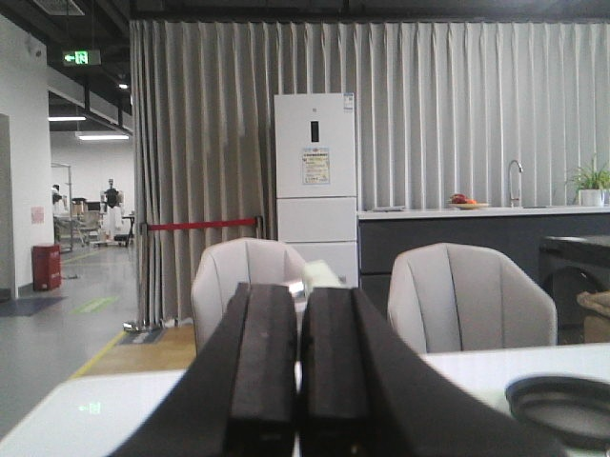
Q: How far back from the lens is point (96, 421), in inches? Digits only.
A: 27.8
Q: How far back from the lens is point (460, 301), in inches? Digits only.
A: 57.3
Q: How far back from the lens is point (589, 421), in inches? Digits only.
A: 21.5
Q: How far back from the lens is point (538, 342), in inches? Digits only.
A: 52.5
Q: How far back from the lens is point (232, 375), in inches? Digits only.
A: 3.1
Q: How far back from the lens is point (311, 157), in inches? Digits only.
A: 132.7
